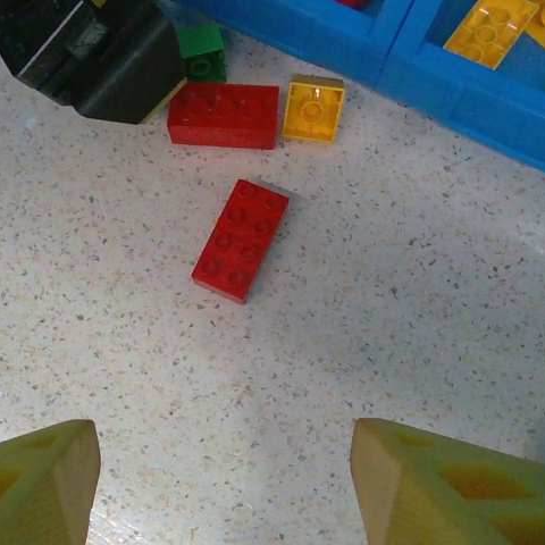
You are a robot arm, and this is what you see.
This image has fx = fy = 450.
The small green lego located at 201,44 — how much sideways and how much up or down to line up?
Left 1.2 cm, up 8.0 cm.
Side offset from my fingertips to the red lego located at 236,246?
Right 0.8 cm.
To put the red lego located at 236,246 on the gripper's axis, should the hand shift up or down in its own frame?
Down.
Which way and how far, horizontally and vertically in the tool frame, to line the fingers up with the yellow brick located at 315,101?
Right 5.4 cm, up 5.0 cm.
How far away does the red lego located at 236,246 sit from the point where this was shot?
About 24.4 cm.
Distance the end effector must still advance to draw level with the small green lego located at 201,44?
About 23.0 cm.
